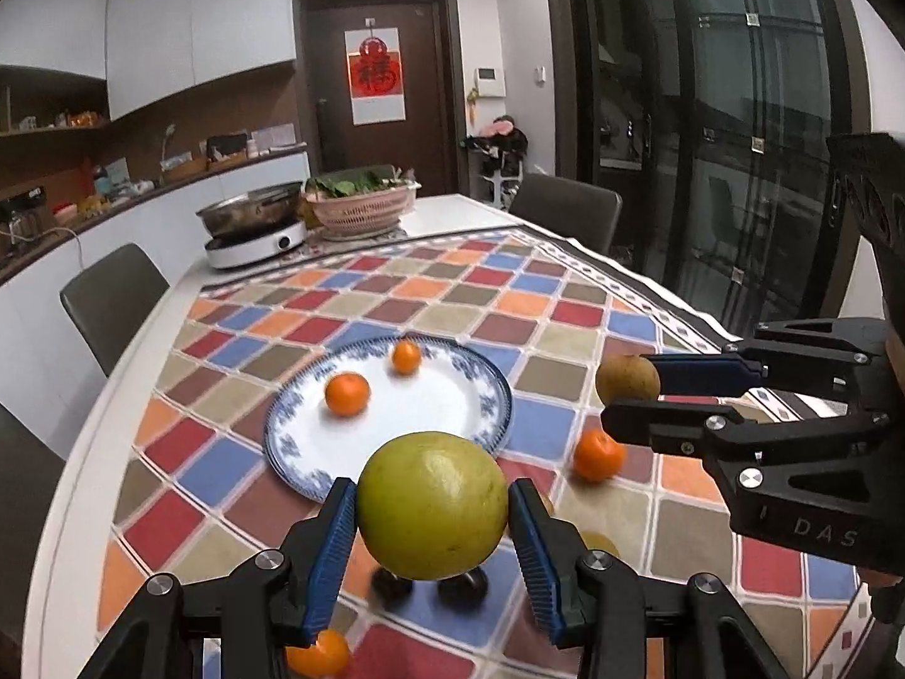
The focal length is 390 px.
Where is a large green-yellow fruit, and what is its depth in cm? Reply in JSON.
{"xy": [431, 503], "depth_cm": 9.3}
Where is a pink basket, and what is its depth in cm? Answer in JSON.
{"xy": [361, 207], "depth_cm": 72.9}
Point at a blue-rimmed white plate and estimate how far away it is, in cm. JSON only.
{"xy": [437, 411], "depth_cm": 33.7}
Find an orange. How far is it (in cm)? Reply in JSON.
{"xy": [319, 653], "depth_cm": 16.1}
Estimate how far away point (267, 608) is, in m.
0.061
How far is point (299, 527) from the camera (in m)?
0.088
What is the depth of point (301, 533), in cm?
8.6
